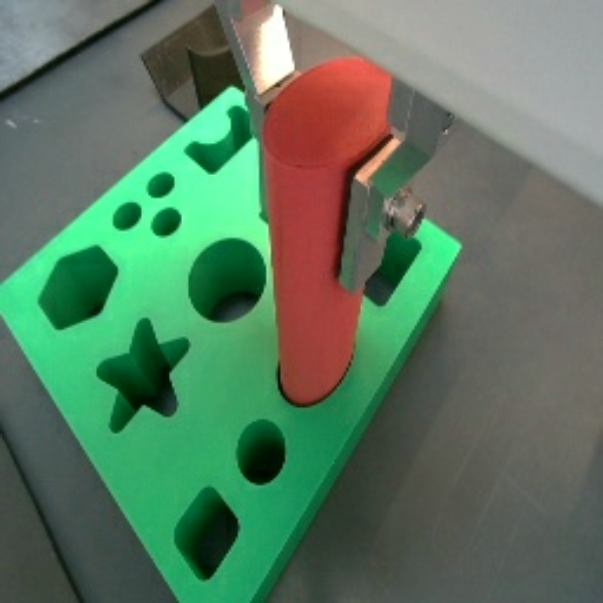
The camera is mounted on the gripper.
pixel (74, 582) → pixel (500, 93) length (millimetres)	274
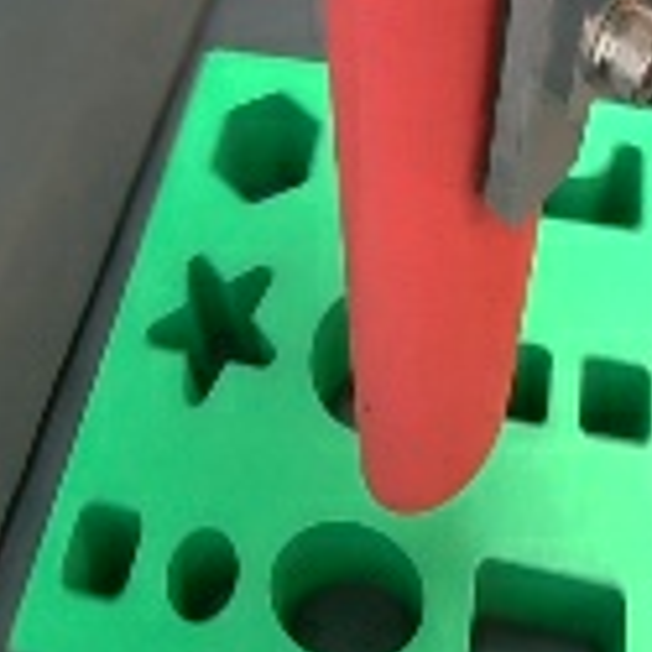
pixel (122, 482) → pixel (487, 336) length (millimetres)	191
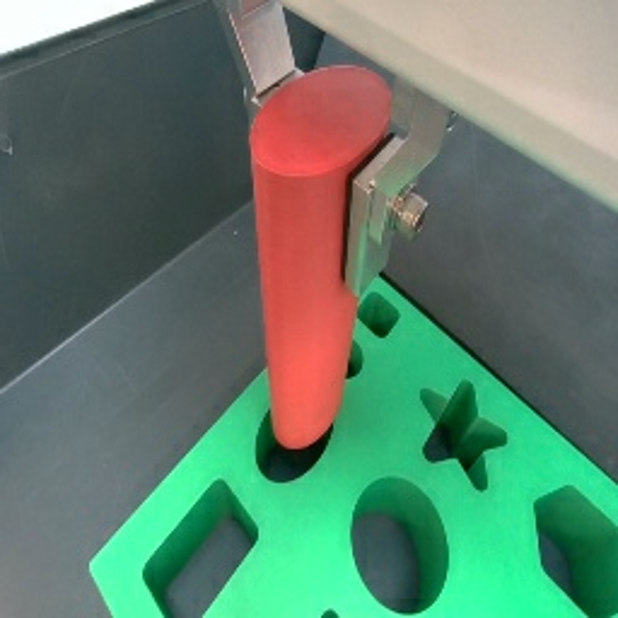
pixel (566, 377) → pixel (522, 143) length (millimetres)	273
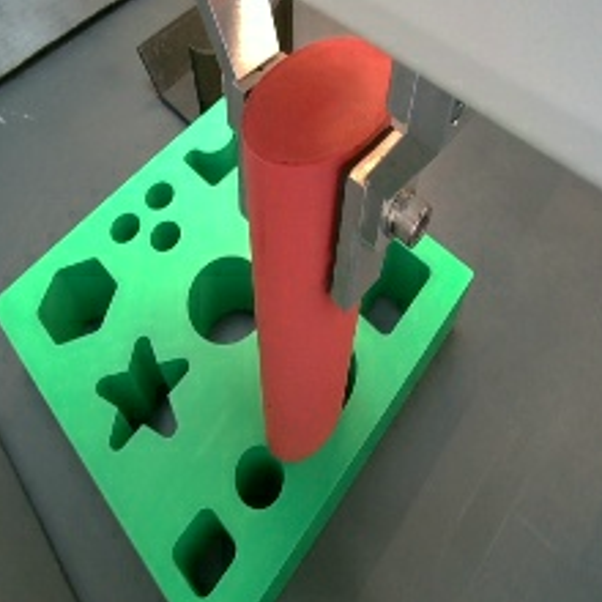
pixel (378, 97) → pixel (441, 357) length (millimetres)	217
